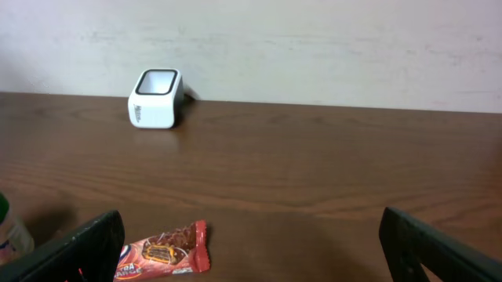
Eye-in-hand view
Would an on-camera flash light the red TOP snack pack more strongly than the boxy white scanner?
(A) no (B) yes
(B) yes
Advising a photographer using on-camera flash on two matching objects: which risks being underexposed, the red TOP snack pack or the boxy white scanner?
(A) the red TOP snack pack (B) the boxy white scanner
(B) the boxy white scanner
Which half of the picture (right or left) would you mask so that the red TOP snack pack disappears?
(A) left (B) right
(A) left
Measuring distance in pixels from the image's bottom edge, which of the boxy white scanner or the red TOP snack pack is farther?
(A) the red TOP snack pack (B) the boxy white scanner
(B) the boxy white scanner
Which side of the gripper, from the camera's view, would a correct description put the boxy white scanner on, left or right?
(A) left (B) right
(A) left
